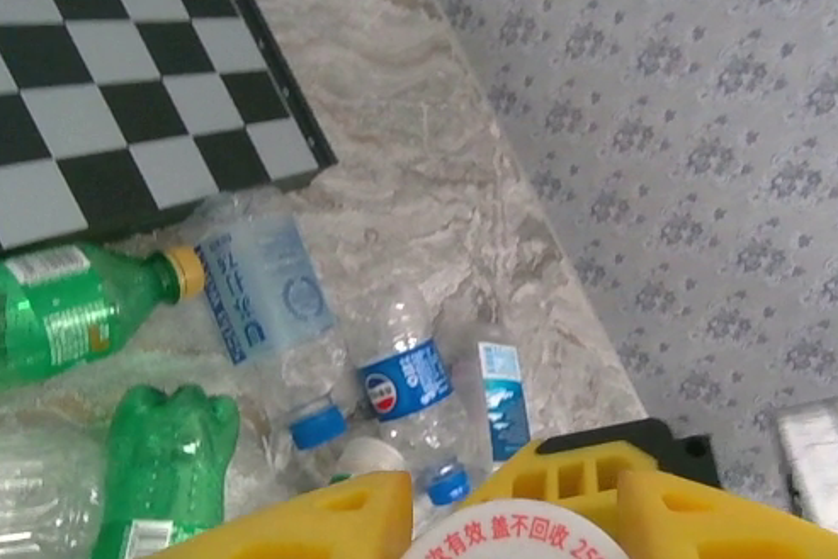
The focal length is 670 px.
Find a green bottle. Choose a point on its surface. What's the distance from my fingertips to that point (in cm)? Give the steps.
Where the fingertips would meet: at (510, 508), depth: about 9.3 cm
Green bottle: at (45, 311), depth: about 30.1 cm
Forward = object depth - fingertip depth = 30.1 - 9.3 = 20.8 cm
Right of the fingertips: about -21.0 cm
Down from the fingertips: about -1.0 cm
Distance = sqrt(forward^2 + right^2 + down^2) = sqrt(20.8^2 + (-21.0)^2 + (-1.0)^2) = 29.6 cm
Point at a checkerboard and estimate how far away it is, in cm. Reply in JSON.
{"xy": [124, 90], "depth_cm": 38.8}
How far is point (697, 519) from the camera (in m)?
0.074
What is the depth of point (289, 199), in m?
0.494
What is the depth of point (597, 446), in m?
0.186
